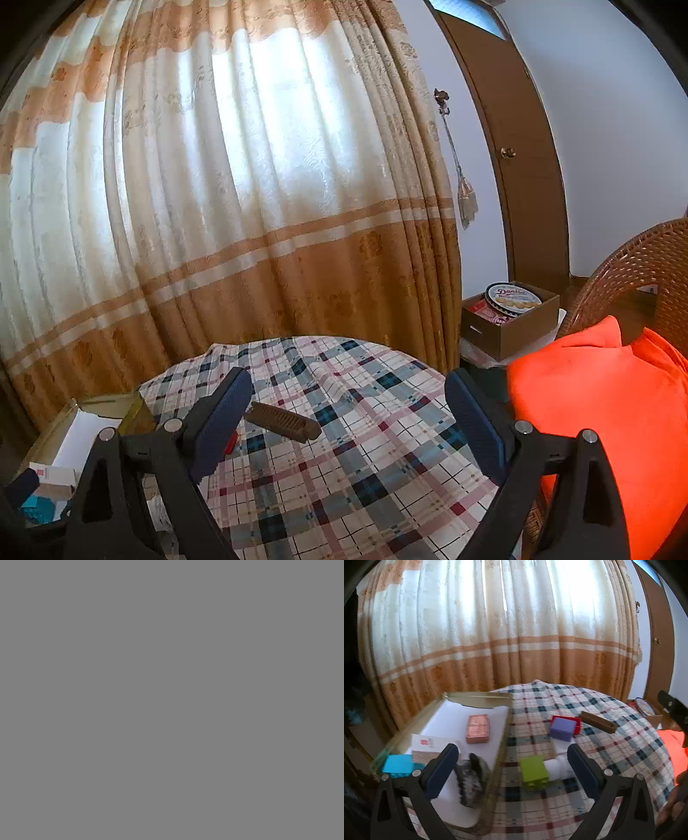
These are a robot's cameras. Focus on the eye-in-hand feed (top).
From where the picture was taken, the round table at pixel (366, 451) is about 19.6 centimetres away.
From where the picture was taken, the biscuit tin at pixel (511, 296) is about 90.1 centimetres away.
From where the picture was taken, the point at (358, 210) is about 75.3 centimetres away.
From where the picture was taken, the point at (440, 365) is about 86.7 centimetres away.
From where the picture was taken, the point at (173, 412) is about 29.7 centimetres away.
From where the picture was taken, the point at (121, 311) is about 51.8 centimetres away.
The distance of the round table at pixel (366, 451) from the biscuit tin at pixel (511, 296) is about 95.8 centimetres.
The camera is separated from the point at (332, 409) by 26.2 centimetres.
